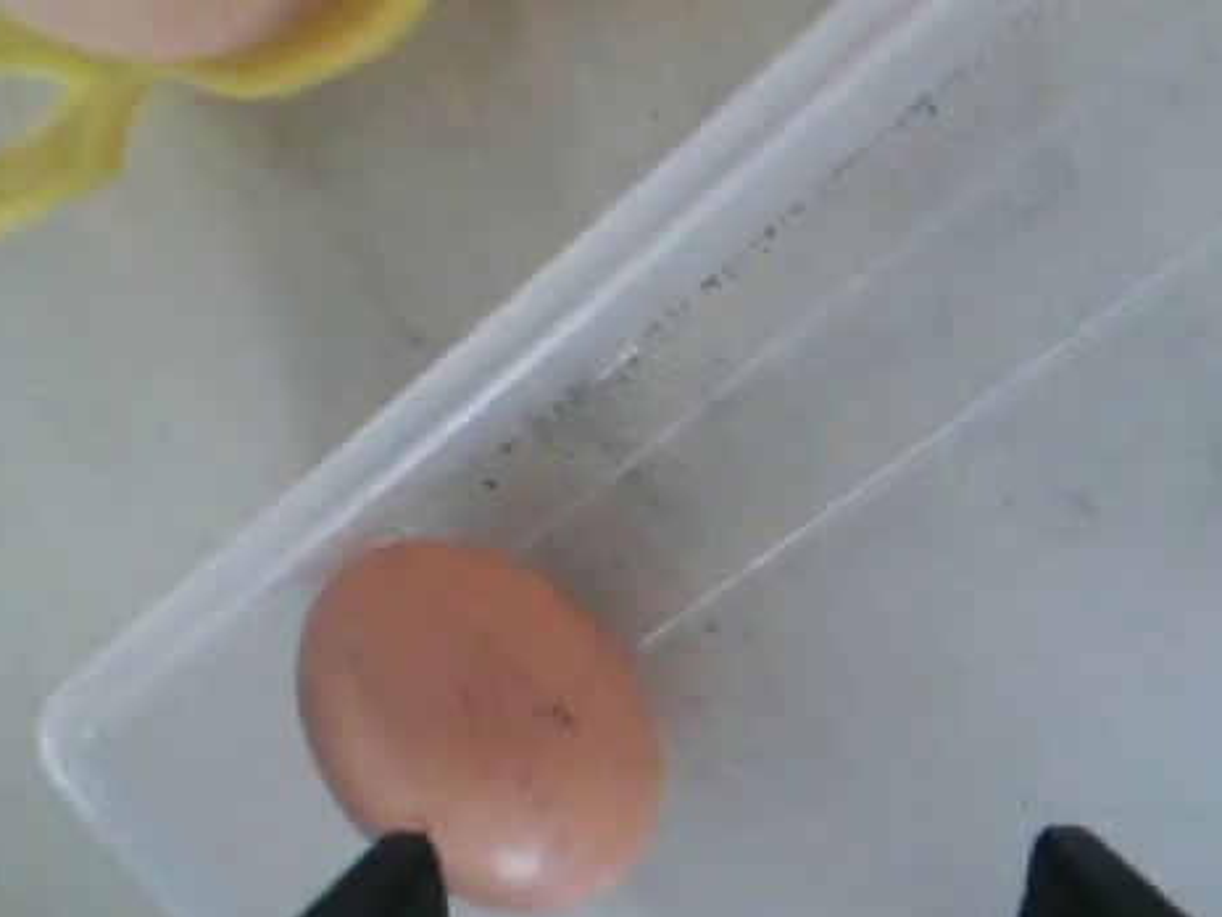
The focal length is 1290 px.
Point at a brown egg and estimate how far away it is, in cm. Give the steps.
Position in the image: (475, 712)
Edge pixels: (313, 609), (648, 838)
Size in pixels = sqrt((648 - 313)^2 + (838 - 609)^2) = 406 px
Physical size ≈ 5.5 cm
Depth = focal length * physical size / size in pixels = 1290 * 5.5 / 406 = 17.5 cm
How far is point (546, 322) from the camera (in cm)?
19.3
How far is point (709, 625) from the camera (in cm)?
20.1
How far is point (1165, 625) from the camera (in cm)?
18.8
